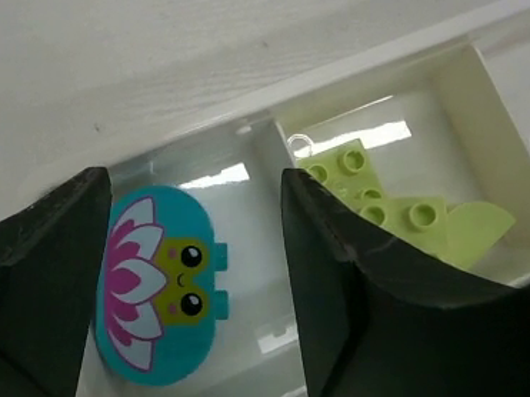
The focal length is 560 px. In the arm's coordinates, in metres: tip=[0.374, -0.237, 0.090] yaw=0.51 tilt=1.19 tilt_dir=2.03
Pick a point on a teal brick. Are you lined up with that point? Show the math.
Teal brick: pixel (163, 286)
Going straight down, the gripper lands at: (192, 203)
Error right in the image: about -0.009 m
Error up in the image: about -0.027 m
Image right, in the arm's axes = (cos(yaw), sin(yaw)) = (cos(0.51), sin(0.51)) = (0.873, 0.488)
Image up, in the arm's axes = (-sin(yaw), cos(yaw)) = (-0.488, 0.873)
Move = error right * image right + error up * image up = -0.009 * (0.873, 0.488) + (-0.027) * (-0.488, 0.873) = (0.005, -0.028) m
Target = tip + move = (0.374, -0.237) + (0.005, -0.028) = (0.379, -0.265) m
Length of the move = sqrt(0.005^2 + (-0.028)^2) = 0.028 m
Lined up (within 0.02 m)? 0.028 >= 0.02, so no
